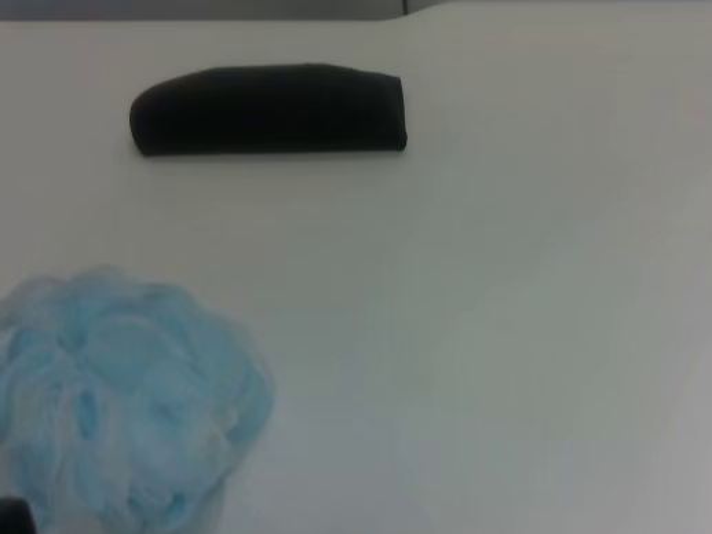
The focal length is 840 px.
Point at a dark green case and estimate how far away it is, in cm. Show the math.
Location: (269, 112)
Endpoints: (129, 112), (403, 106)
Size in the image = √((403 − 129)² + (112 − 106)²) = 274 px
Physical size ≈ 16.9 cm
Distance from the camera = focal length × physical size ÷ size in the image = 840 × 16.9 ÷ 274 = 51.8 cm
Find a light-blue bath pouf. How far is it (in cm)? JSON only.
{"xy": [117, 414], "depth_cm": 32.1}
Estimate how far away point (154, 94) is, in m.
0.525
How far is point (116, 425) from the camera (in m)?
0.320
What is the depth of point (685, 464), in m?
0.404
